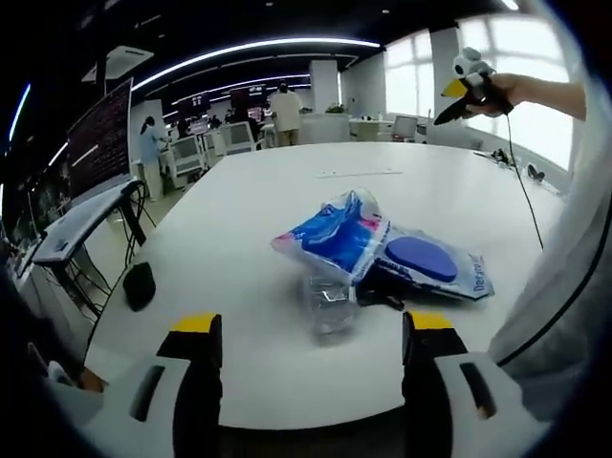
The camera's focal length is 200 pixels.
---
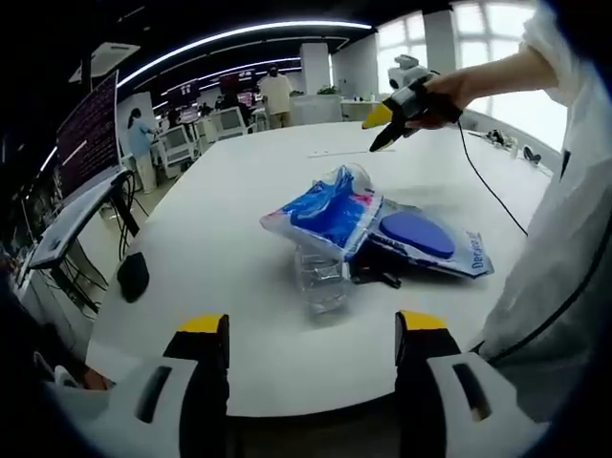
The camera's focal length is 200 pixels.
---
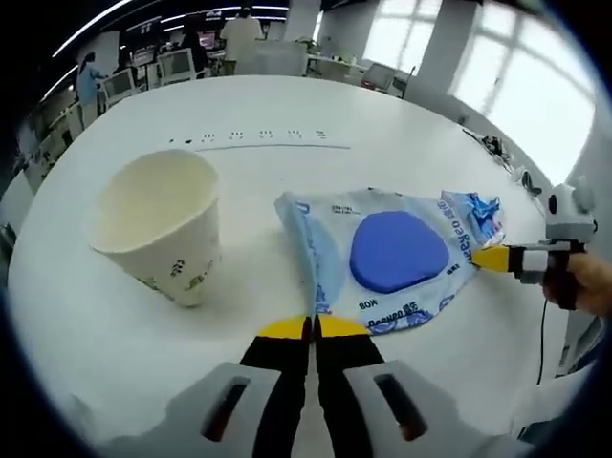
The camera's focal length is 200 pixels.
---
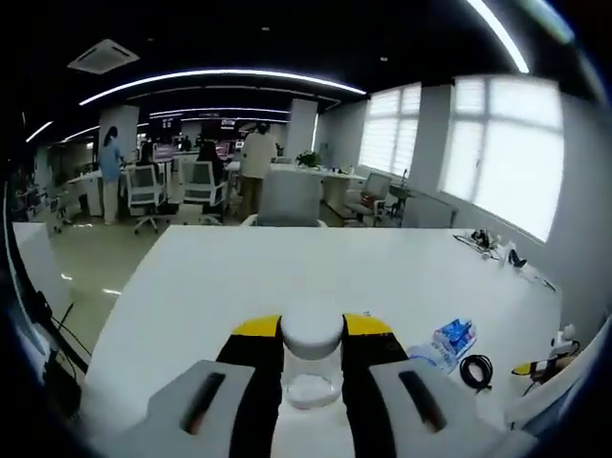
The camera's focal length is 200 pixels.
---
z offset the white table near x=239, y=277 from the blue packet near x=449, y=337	20.3 centimeters.
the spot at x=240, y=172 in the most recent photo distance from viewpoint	254.3 centimeters.
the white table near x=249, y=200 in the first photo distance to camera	49.0 centimeters.
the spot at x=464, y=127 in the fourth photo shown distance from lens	183.0 centimeters.
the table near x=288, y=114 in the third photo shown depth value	32.6 centimeters.
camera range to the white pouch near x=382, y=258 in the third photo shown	14.8 centimeters.
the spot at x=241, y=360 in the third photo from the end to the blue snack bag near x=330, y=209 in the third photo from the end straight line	18.0 centimeters.
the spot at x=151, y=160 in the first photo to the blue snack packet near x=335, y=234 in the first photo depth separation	226.1 centimeters.
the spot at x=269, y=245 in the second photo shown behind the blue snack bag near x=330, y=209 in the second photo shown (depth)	7.6 centimeters.
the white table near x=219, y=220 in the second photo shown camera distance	34.8 centimeters.
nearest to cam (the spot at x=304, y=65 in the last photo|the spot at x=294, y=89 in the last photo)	The spot at x=304, y=65 in the last photo.
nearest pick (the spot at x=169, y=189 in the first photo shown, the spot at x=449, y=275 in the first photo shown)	The spot at x=449, y=275 in the first photo shown.
